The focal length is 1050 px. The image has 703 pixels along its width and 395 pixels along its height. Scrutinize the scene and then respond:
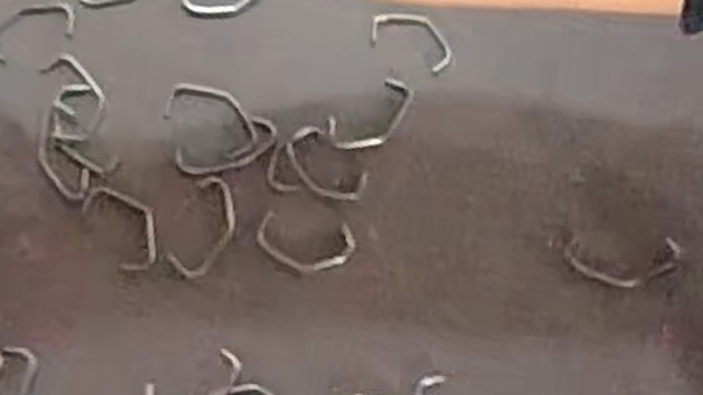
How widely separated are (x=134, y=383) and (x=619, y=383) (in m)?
0.166

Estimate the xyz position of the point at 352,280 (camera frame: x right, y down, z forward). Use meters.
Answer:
(0.000, 0.029, 0.374)

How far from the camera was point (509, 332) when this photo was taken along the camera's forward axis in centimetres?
36.9

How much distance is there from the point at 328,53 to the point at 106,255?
0.112 meters

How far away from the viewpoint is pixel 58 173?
0.384 meters

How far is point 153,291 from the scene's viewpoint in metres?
0.371

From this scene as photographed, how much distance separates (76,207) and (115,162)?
21 mm

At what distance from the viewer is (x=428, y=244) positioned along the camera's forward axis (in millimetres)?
380

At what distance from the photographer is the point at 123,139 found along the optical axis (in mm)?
389

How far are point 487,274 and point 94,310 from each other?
139 mm

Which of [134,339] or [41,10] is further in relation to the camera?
[41,10]

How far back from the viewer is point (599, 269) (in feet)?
1.236

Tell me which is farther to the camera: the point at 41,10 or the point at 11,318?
the point at 41,10

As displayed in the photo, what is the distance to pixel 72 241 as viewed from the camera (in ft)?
1.232

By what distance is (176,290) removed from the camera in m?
0.371

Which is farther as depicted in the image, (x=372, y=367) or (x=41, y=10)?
(x=41, y=10)

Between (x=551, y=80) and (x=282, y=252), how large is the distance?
0.400 ft

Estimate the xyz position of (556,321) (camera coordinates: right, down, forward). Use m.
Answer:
(0.072, 0.044, 0.370)

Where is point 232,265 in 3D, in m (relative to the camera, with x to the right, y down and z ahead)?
(-0.042, 0.024, 0.374)

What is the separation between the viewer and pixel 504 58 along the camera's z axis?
0.401m
